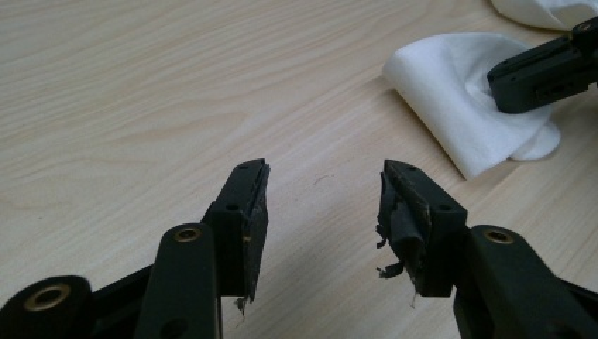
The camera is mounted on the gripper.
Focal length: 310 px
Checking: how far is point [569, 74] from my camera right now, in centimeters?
15.9

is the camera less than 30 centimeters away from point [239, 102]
yes

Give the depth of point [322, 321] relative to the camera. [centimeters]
12.0

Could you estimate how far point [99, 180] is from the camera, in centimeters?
14.7

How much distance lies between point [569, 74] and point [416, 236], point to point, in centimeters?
15.4

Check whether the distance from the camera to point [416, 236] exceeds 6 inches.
no

